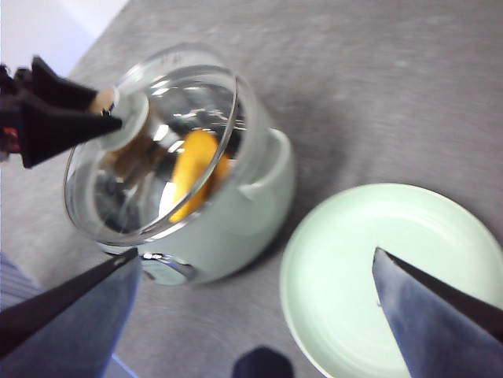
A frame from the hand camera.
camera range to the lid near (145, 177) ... 0.47 m
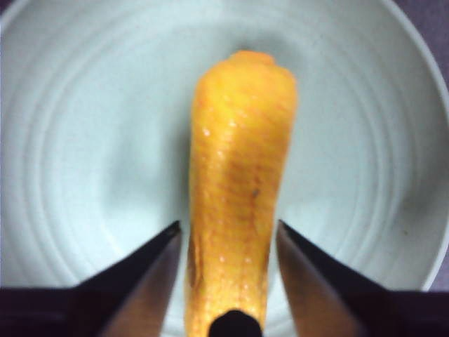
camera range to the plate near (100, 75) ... 0.13 m
